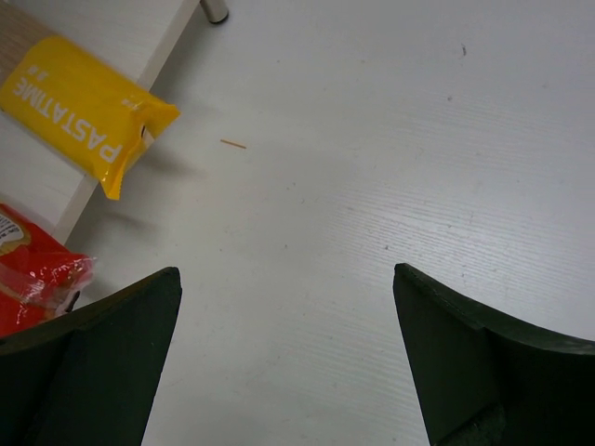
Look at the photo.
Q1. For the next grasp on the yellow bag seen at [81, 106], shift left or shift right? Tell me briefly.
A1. The answer is left.

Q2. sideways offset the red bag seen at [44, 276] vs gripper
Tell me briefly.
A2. Looks like 16.7 centimeters left.

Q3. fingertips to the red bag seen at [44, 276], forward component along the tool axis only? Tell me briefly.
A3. Approximately 5.1 centimeters.

